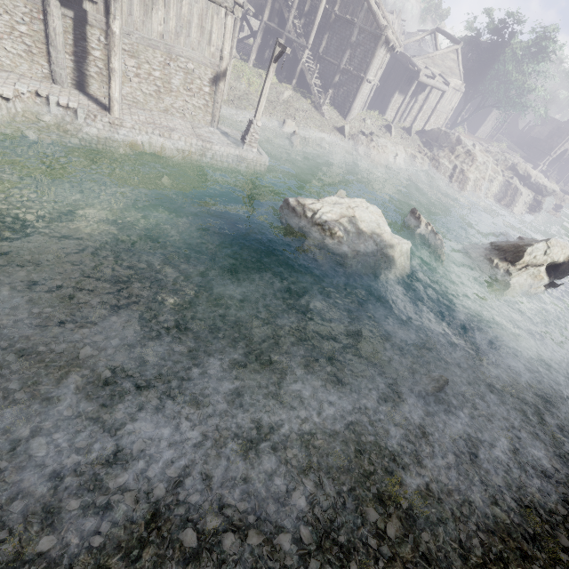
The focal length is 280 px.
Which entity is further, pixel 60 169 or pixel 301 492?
pixel 60 169

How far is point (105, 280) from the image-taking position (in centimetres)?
783

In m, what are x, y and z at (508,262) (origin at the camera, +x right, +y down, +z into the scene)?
(12.14, -1.18, 15.38)

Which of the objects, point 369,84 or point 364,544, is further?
point 369,84

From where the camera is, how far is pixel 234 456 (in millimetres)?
5402

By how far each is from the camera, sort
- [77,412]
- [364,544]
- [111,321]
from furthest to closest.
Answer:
[111,321] > [77,412] > [364,544]

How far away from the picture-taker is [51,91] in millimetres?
12047

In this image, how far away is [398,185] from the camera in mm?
23766

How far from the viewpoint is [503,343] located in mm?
12492

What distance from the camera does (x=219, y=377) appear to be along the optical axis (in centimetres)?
671

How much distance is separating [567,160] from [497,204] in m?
33.8

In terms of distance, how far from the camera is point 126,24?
12367mm

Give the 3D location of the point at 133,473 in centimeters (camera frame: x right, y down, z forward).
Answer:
(-249, 312, 470)

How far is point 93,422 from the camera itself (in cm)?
520

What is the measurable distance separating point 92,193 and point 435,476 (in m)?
13.4

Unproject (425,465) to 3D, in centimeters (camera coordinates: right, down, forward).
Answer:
(314, 403, 634)

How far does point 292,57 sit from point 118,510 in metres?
33.2

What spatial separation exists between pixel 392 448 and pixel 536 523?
308cm

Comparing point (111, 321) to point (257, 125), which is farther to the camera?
point (257, 125)

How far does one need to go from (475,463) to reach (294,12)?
3145 cm

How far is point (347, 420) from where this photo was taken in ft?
22.1

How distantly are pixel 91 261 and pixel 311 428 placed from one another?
748 centimetres

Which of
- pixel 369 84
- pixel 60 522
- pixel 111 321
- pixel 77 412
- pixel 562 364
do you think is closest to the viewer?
pixel 60 522
